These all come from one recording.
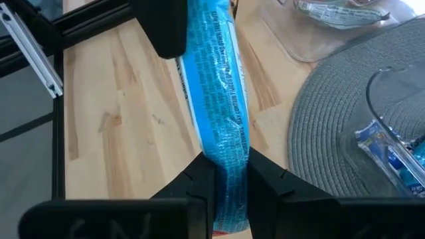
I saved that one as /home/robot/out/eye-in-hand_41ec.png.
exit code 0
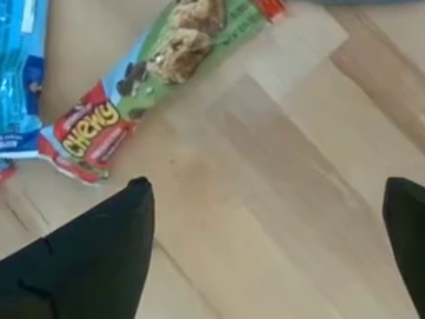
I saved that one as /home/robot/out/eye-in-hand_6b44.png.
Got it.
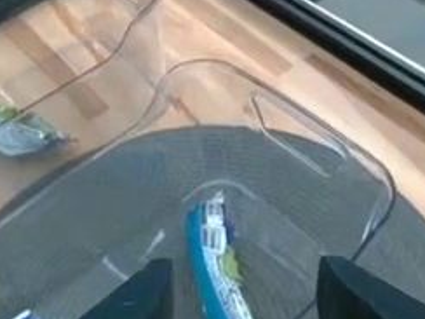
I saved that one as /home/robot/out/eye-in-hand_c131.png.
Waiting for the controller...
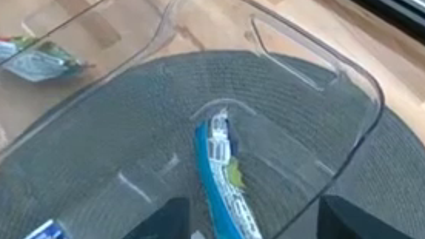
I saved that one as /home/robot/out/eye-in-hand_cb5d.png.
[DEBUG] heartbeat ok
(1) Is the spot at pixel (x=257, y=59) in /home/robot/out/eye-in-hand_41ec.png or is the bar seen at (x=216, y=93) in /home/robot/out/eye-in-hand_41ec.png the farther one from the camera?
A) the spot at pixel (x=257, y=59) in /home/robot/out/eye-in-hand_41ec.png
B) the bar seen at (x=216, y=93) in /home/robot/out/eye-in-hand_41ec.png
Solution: A) the spot at pixel (x=257, y=59) in /home/robot/out/eye-in-hand_41ec.png
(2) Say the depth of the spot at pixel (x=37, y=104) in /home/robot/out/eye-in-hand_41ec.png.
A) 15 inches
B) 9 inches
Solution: A) 15 inches
